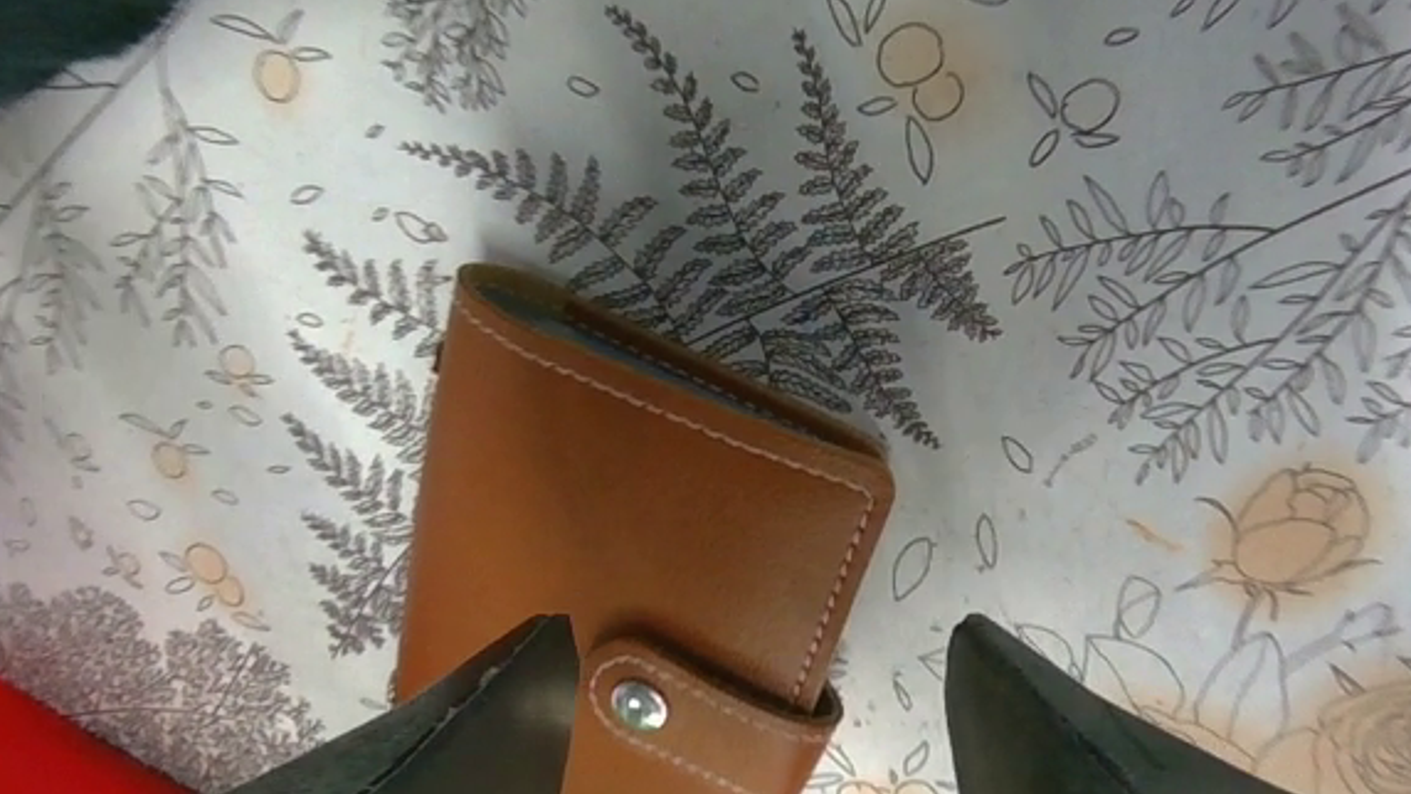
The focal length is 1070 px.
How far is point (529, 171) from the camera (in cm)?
16.7
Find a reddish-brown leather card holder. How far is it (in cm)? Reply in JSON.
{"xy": [654, 499], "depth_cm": 15.9}
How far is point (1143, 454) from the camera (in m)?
0.151
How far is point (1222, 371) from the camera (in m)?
0.143
